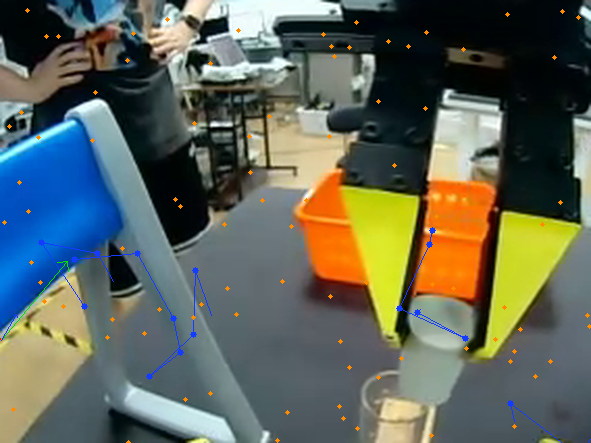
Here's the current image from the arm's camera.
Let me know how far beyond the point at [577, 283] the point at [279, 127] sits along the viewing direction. 373.4 centimeters.
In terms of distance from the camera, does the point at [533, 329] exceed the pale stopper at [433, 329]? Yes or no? yes
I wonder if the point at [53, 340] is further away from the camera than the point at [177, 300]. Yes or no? yes
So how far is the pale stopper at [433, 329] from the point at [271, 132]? roughly 406.7 centimeters
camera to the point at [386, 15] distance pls Maybe 12.6 centimeters.
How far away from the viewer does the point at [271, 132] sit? I'd estimate 406.7 centimeters.
